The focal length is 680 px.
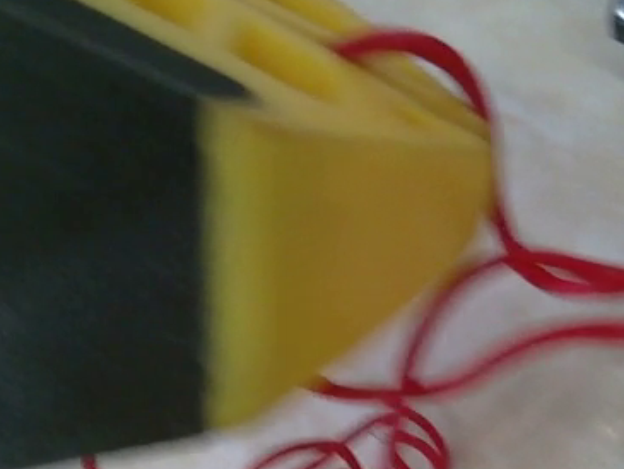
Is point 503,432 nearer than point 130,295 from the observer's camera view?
No

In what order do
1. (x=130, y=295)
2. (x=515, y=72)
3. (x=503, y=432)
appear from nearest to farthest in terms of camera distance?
(x=130, y=295), (x=503, y=432), (x=515, y=72)

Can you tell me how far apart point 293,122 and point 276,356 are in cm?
2.2

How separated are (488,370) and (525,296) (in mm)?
23

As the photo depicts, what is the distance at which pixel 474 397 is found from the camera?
0.580 ft

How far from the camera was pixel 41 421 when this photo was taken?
6.6cm

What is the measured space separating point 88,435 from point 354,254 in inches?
1.25

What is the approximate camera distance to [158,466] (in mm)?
219

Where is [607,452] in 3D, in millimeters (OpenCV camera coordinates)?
(74, 54, 157)

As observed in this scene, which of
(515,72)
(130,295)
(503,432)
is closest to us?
(130,295)

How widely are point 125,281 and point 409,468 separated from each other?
0.142m

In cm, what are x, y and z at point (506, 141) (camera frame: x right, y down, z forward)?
(5.7, -2.7, 19.4)

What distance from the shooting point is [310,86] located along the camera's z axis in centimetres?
6.8

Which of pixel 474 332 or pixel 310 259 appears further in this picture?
pixel 474 332

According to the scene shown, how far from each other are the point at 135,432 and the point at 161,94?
0.035 meters

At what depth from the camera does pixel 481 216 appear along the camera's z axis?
77mm

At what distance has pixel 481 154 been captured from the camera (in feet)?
0.235

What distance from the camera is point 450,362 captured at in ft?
0.601

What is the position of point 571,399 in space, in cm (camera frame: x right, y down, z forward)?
(6.7, 4.2, 16.5)

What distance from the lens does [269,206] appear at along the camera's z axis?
5.4 centimetres

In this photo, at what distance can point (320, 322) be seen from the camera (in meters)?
0.065

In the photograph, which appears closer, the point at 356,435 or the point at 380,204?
the point at 380,204
